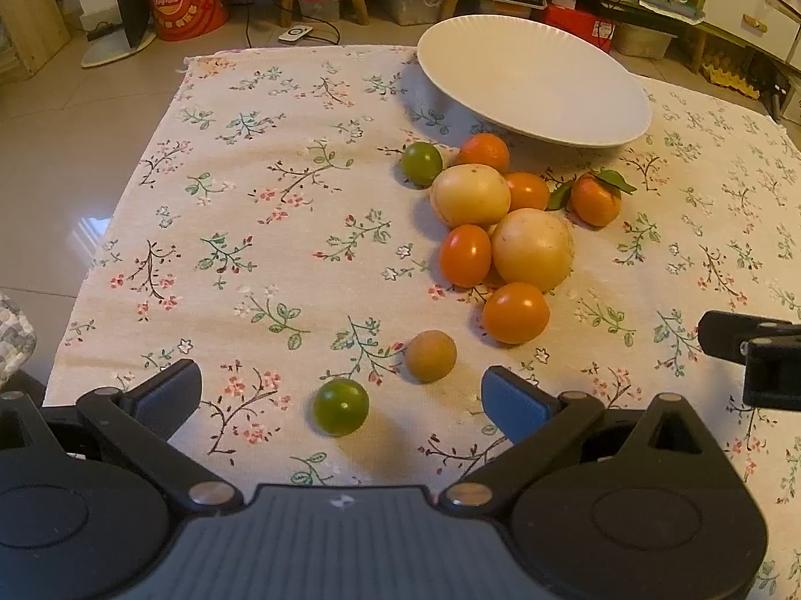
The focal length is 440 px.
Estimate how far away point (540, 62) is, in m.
0.365
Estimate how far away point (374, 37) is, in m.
1.054
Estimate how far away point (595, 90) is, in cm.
33.4
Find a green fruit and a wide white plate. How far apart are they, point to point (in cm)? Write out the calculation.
Green fruit: pixel (340, 403), depth: about 19.4 cm
Wide white plate: pixel (532, 78), depth: about 36.3 cm
Difference in the image plane: about 30.4 cm
Depth difference = 36.3 - 19.4 = 16.9 cm
Total distance = sqrt(difference in the image plane^2 + depth difference^2) = sqrt(30.4^2 + 16.9^2) = 34.8 cm
